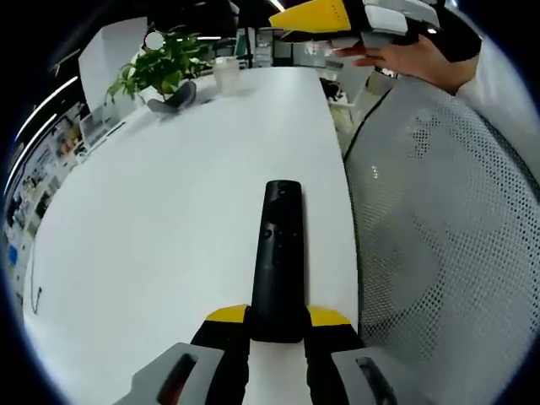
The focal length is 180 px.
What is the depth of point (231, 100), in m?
0.425
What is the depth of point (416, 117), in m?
0.124
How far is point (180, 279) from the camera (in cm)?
14.0
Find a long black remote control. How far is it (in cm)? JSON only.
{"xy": [278, 312], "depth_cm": 10.2}
